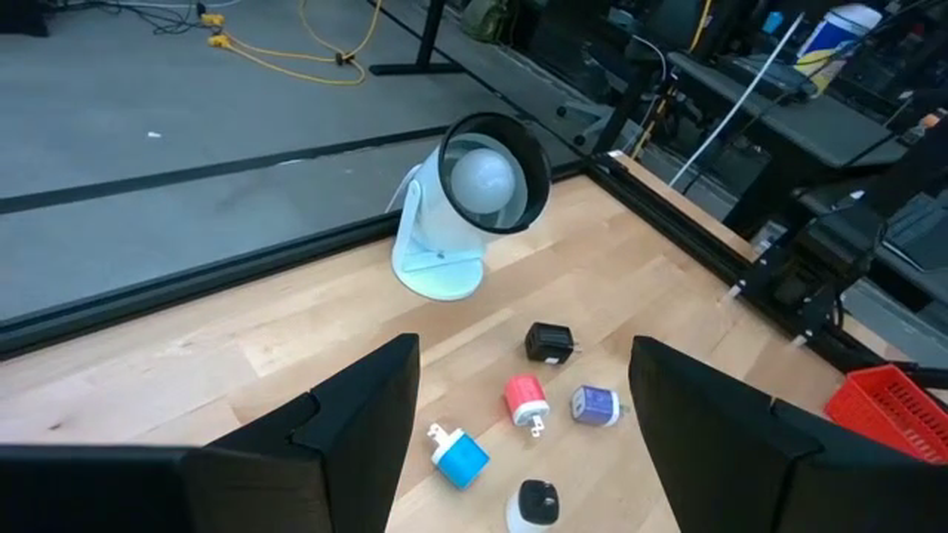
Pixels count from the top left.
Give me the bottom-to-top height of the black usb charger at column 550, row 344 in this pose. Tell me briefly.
It's 0.034 metres tall.
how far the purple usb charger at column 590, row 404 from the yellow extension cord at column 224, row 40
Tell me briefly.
Approximately 2.944 metres.
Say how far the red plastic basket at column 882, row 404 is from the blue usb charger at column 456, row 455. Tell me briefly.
Roughly 0.597 metres in a straight line.
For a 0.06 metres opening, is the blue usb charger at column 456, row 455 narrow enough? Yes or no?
Yes.
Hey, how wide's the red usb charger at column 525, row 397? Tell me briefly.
Best guess: 0.034 metres.
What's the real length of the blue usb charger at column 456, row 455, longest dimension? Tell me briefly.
0.052 metres or so.
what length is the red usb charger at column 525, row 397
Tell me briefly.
I'd say 0.054 metres.
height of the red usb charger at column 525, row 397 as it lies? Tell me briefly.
It's 0.032 metres tall.
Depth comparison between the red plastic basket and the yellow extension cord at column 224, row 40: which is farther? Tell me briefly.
My answer is the yellow extension cord.
